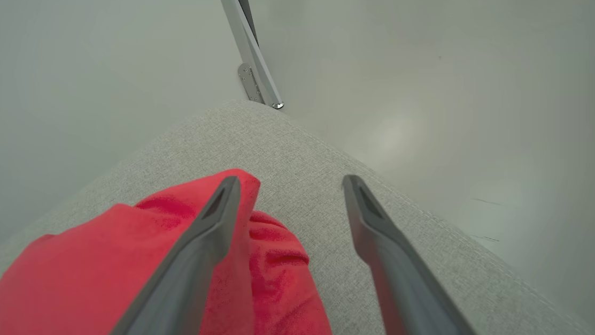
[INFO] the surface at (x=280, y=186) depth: 0.28 m
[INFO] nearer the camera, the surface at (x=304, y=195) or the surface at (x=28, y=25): the surface at (x=304, y=195)
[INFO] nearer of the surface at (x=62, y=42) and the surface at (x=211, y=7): the surface at (x=62, y=42)
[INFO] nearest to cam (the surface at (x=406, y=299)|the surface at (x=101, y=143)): the surface at (x=406, y=299)
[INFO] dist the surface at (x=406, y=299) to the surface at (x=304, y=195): 0.21 m
